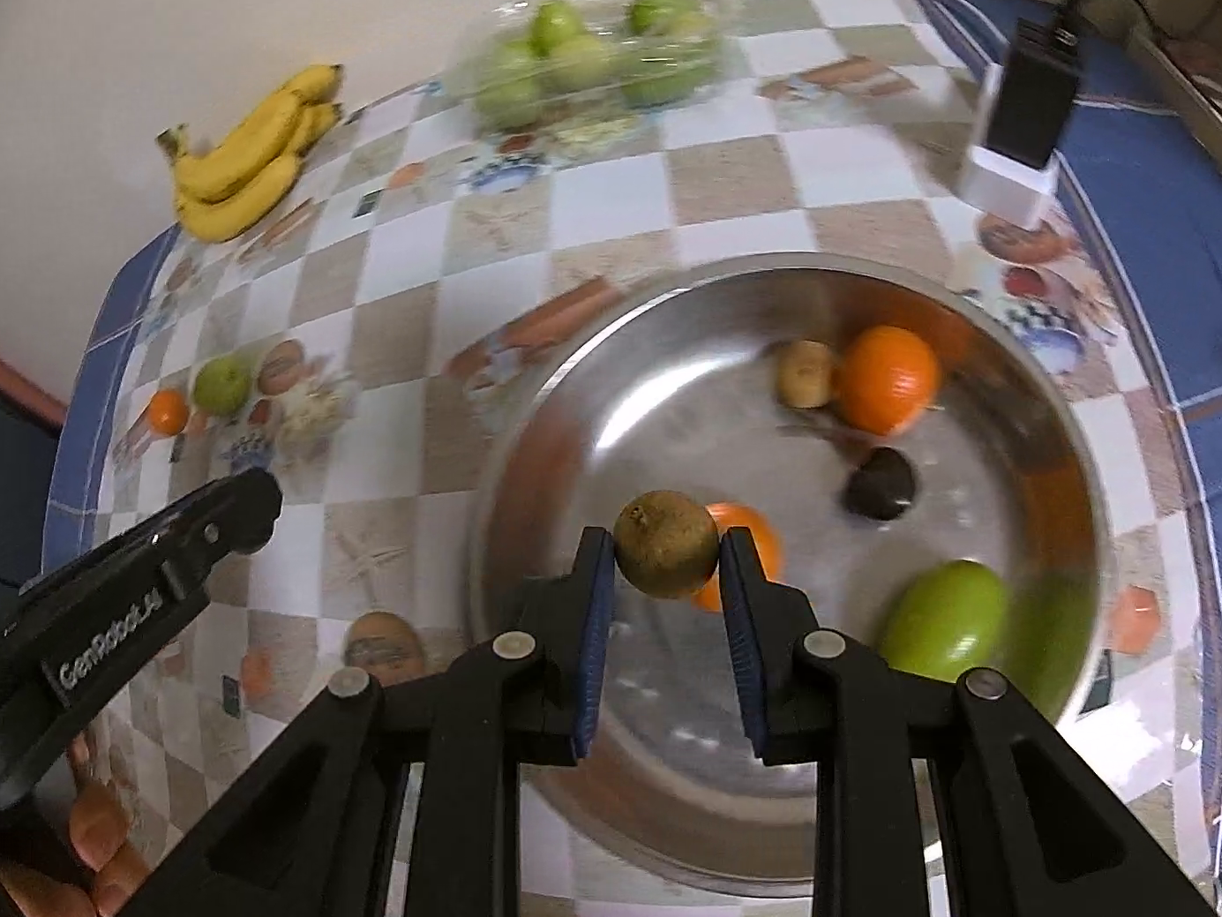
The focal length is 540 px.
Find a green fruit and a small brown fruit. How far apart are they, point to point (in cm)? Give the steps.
Green fruit: pixel (944, 620), depth ~ 14.6 cm
Small brown fruit: pixel (805, 374), depth ~ 20.0 cm
Offset across the image ~ 8.8 cm
Depth offset = 20.0 - 14.6 = 5.4 cm
Total distance = sqrt(offset across the image**2 + depth offset**2) = sqrt(8.8**2 + 5.4**2) = 10.3 cm
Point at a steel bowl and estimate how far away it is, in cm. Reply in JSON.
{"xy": [575, 417], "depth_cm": 21.6}
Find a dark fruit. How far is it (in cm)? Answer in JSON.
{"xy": [878, 484], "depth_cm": 18.0}
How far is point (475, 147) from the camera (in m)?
0.331
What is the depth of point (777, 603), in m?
0.089
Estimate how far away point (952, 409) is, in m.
0.199
